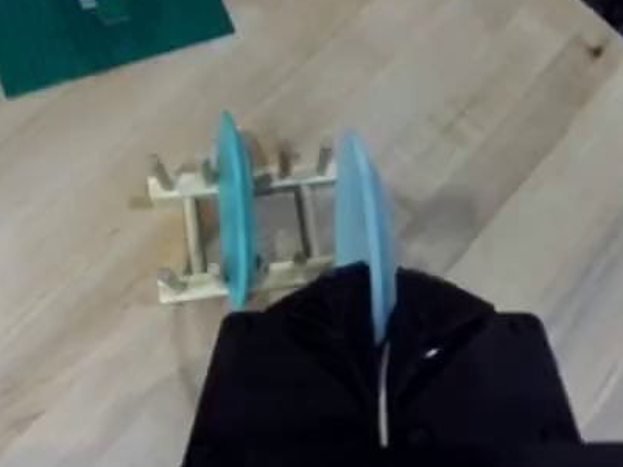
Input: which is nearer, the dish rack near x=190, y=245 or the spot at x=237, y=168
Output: the spot at x=237, y=168
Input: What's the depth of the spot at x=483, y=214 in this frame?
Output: roughly 0.415m
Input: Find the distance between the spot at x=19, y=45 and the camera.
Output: roughly 0.416m
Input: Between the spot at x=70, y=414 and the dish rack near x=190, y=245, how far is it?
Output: roughly 0.126m
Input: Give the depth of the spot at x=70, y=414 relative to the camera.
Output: roughly 0.370m
